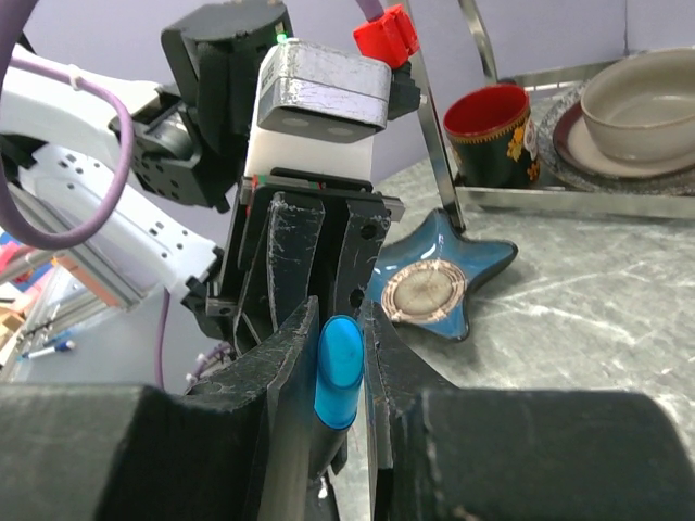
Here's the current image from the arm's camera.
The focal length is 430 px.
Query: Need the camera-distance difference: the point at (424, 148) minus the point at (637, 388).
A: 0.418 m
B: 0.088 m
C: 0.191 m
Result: A
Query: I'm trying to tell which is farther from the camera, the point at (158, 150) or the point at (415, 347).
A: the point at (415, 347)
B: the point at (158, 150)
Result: A
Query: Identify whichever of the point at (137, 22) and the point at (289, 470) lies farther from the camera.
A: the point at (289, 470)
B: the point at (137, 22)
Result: B
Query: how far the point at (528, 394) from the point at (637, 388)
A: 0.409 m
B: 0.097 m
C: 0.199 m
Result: A
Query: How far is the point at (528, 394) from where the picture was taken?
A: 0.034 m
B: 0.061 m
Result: A
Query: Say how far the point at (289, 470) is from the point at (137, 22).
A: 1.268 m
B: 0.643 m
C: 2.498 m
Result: B
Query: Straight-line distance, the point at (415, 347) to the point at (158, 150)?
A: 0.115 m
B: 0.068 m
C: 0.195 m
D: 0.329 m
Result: D
